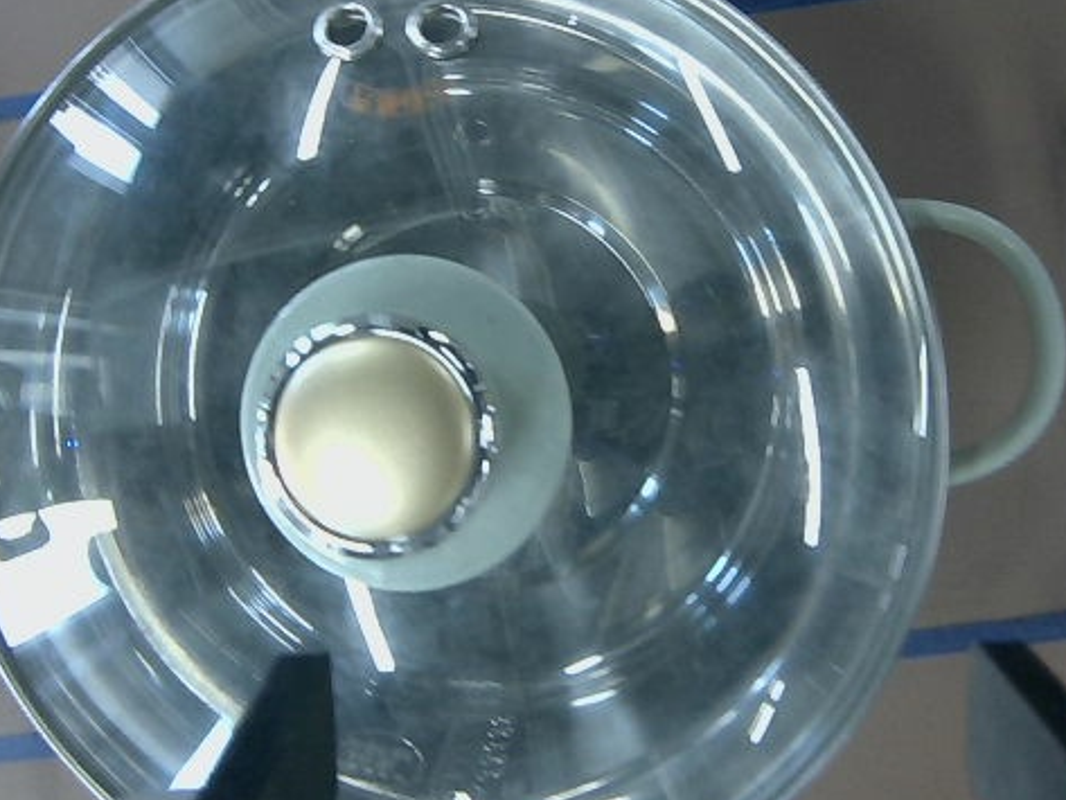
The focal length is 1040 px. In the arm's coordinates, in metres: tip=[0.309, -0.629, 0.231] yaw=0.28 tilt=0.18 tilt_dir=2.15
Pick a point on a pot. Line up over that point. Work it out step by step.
Pot: at (440, 316)
Where the gripper would land: (636, 522)
Offset right in the picture ≈ -0.039 m
Offset up in the picture ≈ 0.057 m
Picture right, in the arm's axes = (cos(yaw), sin(yaw)) = (cos(0.28), sin(0.28)) = (0.961, 0.276)
Picture up, in the arm's axes = (-sin(yaw), cos(yaw)) = (-0.276, 0.961)
Move = offset right * picture right + offset up * picture up = -0.039 * (0.961, 0.276) + 0.057 * (-0.276, 0.961) = (-0.053, 0.044) m
New position = tip + move = (0.309, -0.629) + (-0.053, 0.044) = (0.256, -0.585) m
Length of the move = sqrt((-0.053)^2 + 0.044^2) = 0.069 m
Already lined up (within 0.02 m)? 0.069 >= 0.02, so no
